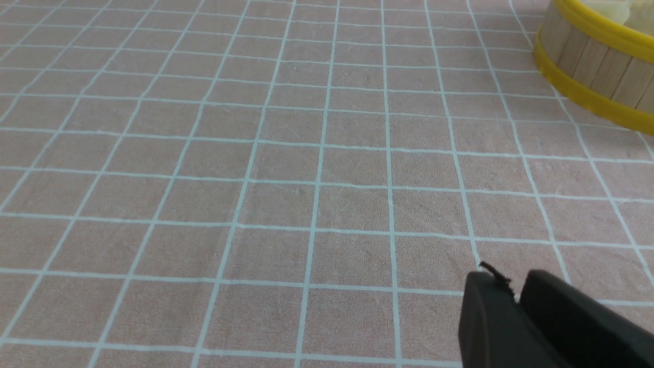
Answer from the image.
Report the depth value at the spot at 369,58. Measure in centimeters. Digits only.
43.8

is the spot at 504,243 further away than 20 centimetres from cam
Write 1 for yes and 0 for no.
1

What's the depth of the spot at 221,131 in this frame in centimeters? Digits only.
34.5

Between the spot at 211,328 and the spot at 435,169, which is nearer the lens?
spot at 211,328

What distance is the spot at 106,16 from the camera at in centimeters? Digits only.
47.9

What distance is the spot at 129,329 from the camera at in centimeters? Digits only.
22.7

